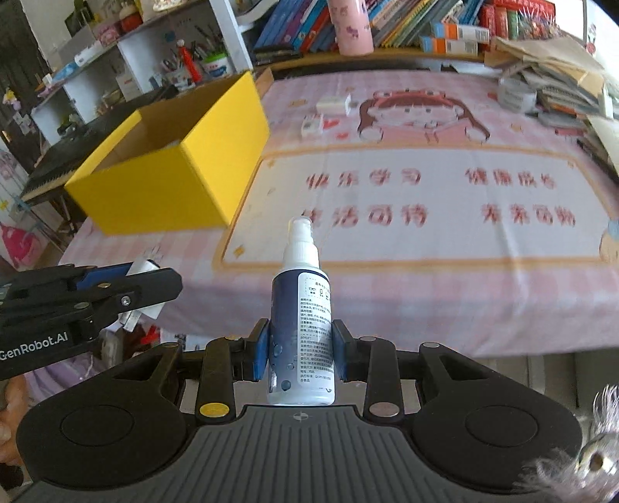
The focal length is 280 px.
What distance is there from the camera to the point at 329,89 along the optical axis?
0.52 m

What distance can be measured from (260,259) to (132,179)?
0.17 metres

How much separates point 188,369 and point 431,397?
0.07m

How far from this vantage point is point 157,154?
24.5 cm

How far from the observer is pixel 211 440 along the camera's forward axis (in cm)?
4.6

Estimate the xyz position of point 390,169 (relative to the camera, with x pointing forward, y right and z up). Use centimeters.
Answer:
(32.5, 11.1, 10.5)

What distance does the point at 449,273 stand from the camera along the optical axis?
22.9 centimetres

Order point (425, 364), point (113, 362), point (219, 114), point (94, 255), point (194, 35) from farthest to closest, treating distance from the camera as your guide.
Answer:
point (113, 362)
point (194, 35)
point (94, 255)
point (219, 114)
point (425, 364)

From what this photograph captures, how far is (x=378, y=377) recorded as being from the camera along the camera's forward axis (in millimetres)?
70

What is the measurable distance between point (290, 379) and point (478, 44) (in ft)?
2.63

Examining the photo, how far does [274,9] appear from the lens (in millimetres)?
546

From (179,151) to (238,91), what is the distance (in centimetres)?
15.4

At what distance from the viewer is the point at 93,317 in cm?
10.4

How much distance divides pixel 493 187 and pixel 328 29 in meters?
0.59

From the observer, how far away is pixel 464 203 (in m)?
0.27

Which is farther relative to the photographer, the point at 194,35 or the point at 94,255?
the point at 194,35

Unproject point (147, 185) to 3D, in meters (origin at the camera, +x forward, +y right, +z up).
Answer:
(0.282, -0.168, 0.079)

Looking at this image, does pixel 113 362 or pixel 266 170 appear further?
pixel 113 362

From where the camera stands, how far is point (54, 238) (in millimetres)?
1896

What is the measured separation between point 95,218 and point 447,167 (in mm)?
490

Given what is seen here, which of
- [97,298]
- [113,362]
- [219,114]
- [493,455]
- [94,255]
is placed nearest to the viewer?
[493,455]

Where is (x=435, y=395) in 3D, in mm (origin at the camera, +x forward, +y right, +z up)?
(60, 34, -35)

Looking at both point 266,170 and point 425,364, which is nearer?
point 425,364
